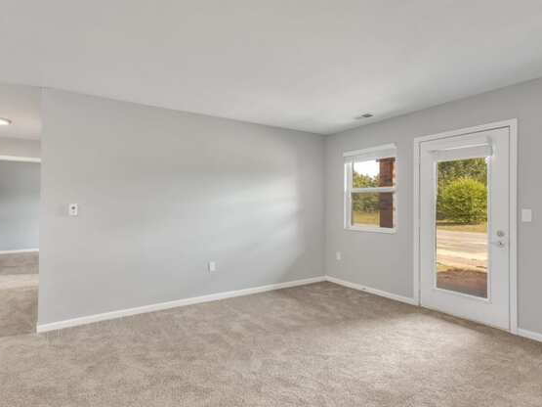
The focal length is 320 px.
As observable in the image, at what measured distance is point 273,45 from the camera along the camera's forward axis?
2431 millimetres

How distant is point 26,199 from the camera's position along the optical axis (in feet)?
26.3

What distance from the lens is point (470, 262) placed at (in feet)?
12.2

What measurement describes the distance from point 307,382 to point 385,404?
1.73 ft

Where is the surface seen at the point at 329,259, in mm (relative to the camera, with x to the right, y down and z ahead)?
(956, 922, 5396)

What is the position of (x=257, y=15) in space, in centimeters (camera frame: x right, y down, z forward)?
(-9, -118, 203)

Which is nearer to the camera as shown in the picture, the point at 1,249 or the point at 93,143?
the point at 93,143

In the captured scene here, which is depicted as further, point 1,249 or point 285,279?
point 1,249

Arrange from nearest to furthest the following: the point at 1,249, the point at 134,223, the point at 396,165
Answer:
the point at 134,223, the point at 396,165, the point at 1,249

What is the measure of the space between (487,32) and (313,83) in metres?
1.40

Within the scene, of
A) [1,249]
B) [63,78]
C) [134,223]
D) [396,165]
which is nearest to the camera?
[63,78]

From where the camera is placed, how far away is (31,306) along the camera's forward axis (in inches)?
155

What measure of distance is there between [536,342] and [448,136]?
7.19 feet

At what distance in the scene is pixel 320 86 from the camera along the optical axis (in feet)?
10.8

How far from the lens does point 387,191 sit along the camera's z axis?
4.63 metres

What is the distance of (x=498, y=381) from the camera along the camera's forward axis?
242 centimetres

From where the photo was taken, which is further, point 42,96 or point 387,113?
point 387,113

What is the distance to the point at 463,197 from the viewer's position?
3.76 meters

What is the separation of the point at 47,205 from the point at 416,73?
148 inches

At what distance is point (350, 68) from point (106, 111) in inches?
102

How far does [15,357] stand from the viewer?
260cm

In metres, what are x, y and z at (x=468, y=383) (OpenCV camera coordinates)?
(1.40, 1.28, 2.39)

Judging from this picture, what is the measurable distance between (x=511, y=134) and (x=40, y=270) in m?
4.86
